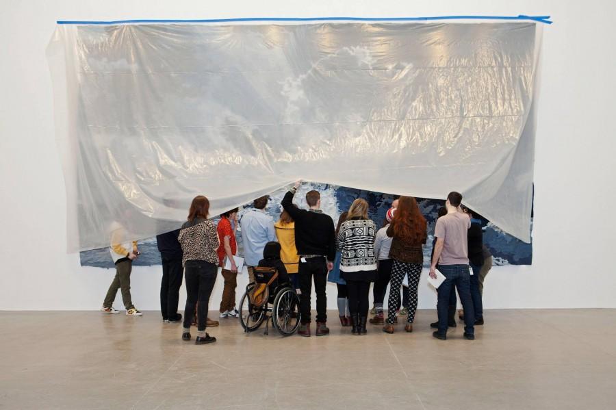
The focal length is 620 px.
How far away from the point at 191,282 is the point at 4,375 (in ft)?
5.37

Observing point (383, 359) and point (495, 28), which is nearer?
point (383, 359)

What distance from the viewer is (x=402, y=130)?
21.3 ft

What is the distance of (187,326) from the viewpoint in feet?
18.4

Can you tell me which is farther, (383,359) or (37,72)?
(37,72)

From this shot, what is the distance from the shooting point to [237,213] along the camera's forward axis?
7.38 meters

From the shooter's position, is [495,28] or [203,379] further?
[495,28]

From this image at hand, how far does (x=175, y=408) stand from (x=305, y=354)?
5.09ft

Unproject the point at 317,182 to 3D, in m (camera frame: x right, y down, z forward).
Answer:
(0.10, -0.23, 6.43)

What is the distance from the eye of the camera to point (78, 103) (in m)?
6.66

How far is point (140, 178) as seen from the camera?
21.3 ft

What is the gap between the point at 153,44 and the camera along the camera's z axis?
663 cm

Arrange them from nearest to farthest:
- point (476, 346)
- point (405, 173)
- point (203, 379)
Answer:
1. point (203, 379)
2. point (476, 346)
3. point (405, 173)

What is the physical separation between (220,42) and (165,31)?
60 centimetres

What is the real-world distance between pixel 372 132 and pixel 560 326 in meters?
2.72

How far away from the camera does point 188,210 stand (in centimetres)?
645

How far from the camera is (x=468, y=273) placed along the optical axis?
5.66 m

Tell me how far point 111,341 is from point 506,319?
4.02 metres

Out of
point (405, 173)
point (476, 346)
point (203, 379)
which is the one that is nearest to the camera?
point (203, 379)

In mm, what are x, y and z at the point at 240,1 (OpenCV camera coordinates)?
(-785, -2365, 7230)

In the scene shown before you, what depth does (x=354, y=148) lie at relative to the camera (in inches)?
254

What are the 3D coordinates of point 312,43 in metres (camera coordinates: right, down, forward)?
(0.05, -1.72, 6.63)

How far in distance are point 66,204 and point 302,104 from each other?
9.34ft
